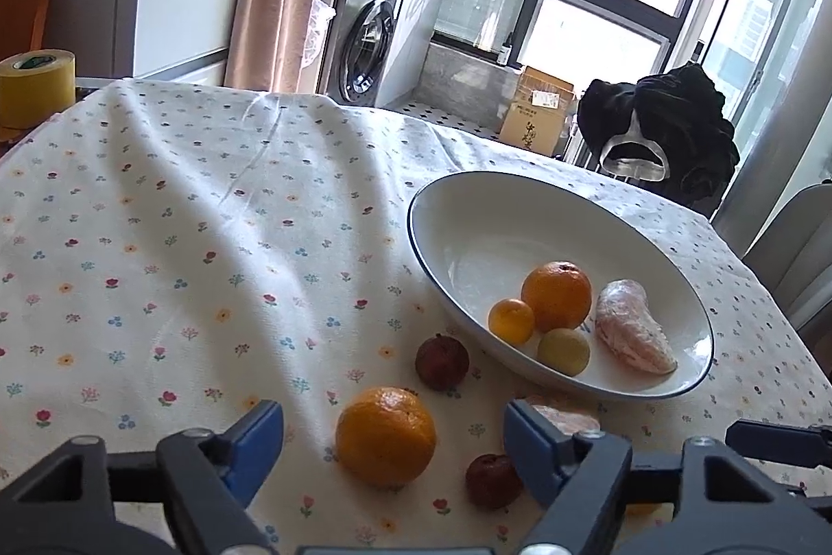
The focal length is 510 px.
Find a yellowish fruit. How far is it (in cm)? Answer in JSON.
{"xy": [509, 317], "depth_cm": 26.2}
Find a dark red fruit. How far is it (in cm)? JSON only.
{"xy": [441, 358], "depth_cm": 23.8}
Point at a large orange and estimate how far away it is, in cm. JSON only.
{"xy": [384, 432], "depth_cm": 18.1}
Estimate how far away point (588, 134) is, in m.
1.19
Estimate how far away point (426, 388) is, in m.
0.24
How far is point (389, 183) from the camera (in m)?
0.37
